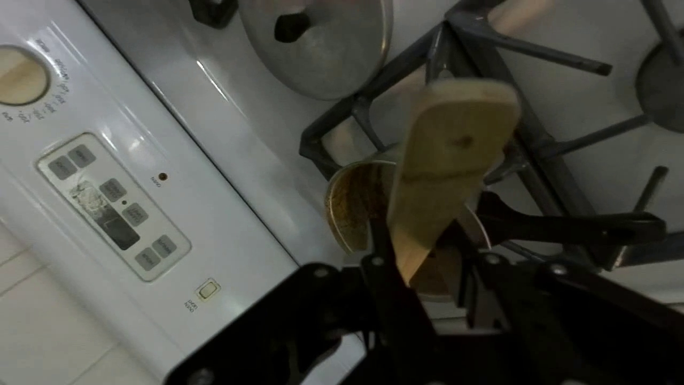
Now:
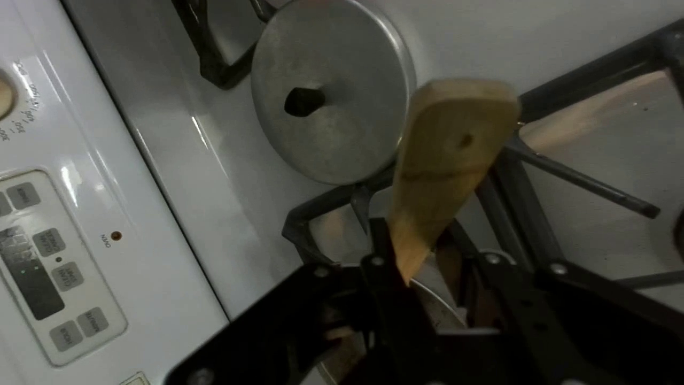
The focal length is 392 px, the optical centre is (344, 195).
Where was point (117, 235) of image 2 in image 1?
[163, 176]
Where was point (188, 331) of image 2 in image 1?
[239, 243]
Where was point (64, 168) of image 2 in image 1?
[105, 127]
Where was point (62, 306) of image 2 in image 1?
[138, 237]
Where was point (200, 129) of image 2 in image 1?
[207, 72]
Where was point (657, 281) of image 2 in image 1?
[614, 130]
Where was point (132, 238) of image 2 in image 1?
[176, 176]
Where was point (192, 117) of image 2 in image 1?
[197, 62]
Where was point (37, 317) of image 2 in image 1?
[122, 248]
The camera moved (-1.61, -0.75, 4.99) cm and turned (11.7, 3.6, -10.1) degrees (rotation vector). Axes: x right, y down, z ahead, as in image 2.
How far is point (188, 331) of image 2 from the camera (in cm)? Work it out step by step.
In image 1: (239, 243)
Lens distortion: small
With the camera's turn undone = (239, 243) rotated by (-11.7, -3.6, 10.1) degrees = (192, 306)
Shift in y = 306 − 331 = -25 px
Pixels from centre = 306 − 195 = 111 px
Depth = (focal length × move down − pixels from centre × move ahead) / shift = (392 × (-0.75) − 111 × 4.99) / (-25) = (-294 − 553.89) / (-25) = -847.89 / (-25) = 33.9 cm
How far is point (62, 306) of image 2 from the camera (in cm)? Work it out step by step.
In image 1: (138, 237)
Lens distortion: small
With the camera's turn undone = (138, 237) rotated by (-11.7, -3.6, 10.1) degrees = (86, 281)
Shift in y = 281 − 306 = -25 px
Pixels from centre = 281 − 195 = 86 px
Depth = (focal length × move down − pixels from centre × move ahead) / shift = (392 × (-0.75) − 86 × 4.99) / (-25) = (-294 − 429.14) / (-25) = -723.14 / (-25) = 28.9 cm
